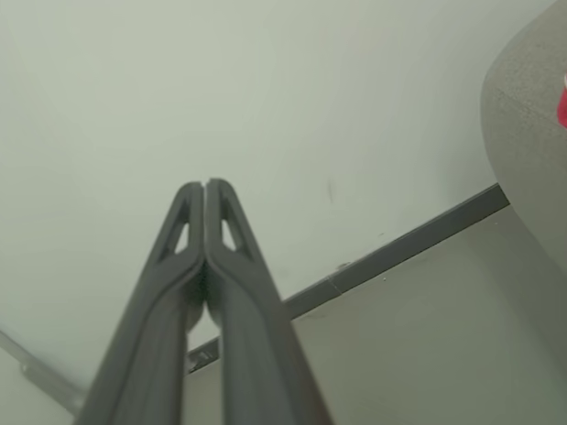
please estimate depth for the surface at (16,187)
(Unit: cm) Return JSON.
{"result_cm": 71.3}
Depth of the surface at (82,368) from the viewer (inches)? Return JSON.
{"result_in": 37.0}
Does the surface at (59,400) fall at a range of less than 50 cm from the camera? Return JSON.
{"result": false}
